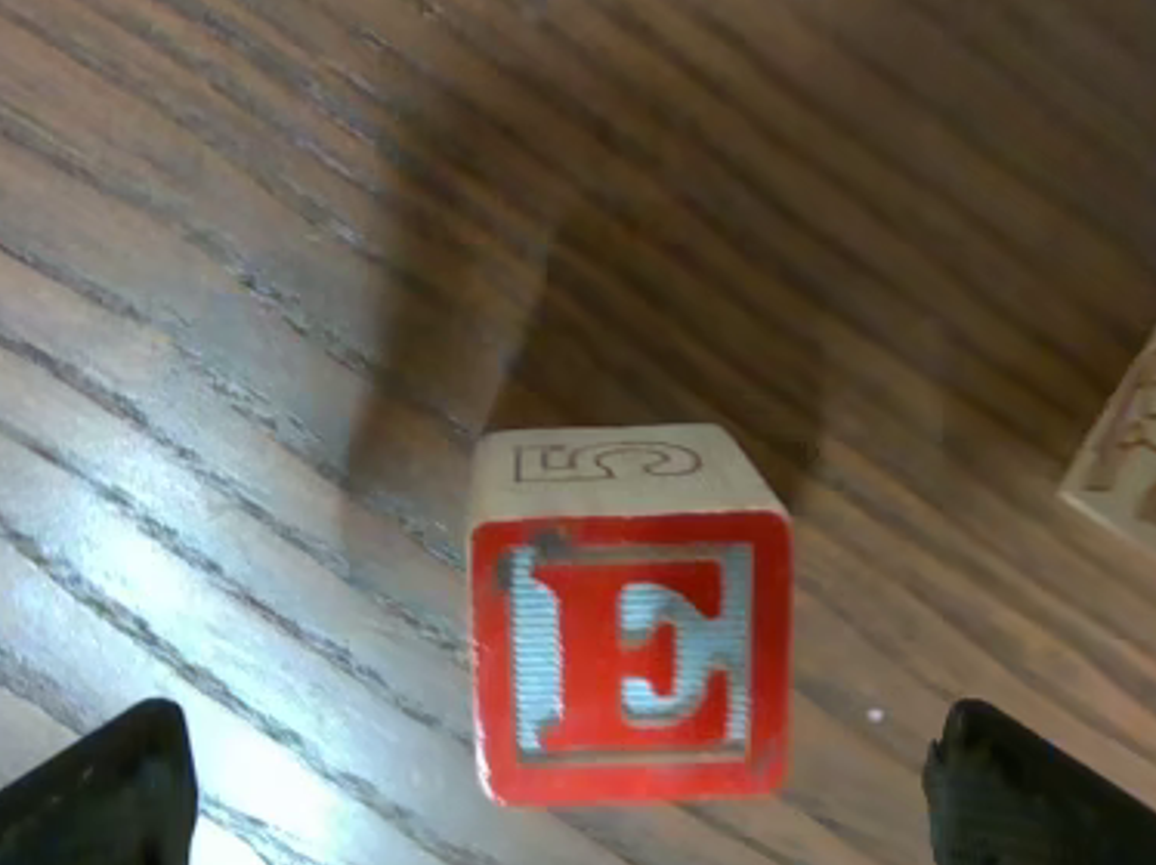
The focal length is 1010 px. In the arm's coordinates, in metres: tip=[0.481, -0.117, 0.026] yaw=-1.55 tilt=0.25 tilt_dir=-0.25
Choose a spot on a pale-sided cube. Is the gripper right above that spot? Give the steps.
Pale-sided cube: pixel (632, 579)
Where the gripper would land: (544, 753)
Error right in the image ≈ 0.007 m
Error up in the image ≈ 0.018 m
Image right, in the arm's axes = (cos(yaw), sin(yaw)) = (cos(-1.55), sin(-1.55)) = (0.021, -1.000)
Image up, in the arm's axes = (-sin(yaw), cos(yaw)) = (1.000, 0.021)
Move = error right × image right + error up × image up = 0.007 × (0.021, -1.000) + 0.018 × (1.000, 0.021) = (0.018, -0.007) m
Goal = tip + move = (0.481, -0.117) + (0.018, -0.007) = (0.499, -0.124) m
Distance to move = √(0.018² + (-0.007)²) = 0.019 m
Lined up (within 0.02 m)? 0.019 < 0.02, so yes
